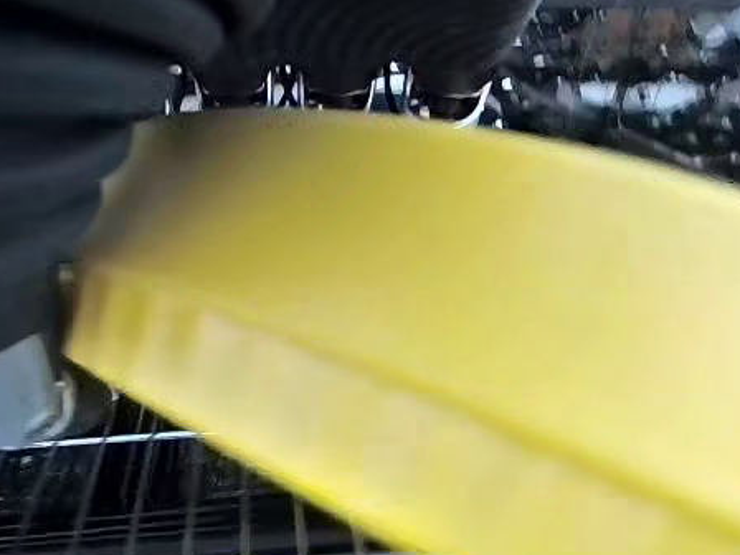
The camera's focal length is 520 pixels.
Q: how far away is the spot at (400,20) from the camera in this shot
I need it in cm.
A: 7.9 cm
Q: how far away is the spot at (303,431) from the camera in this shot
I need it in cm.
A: 6.7 cm
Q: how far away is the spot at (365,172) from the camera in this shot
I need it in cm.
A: 7.1 cm
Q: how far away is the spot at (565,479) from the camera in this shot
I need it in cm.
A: 5.8 cm
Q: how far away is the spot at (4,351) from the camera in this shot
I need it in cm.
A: 6.7 cm
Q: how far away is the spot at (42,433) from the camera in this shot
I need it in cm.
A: 8.0 cm
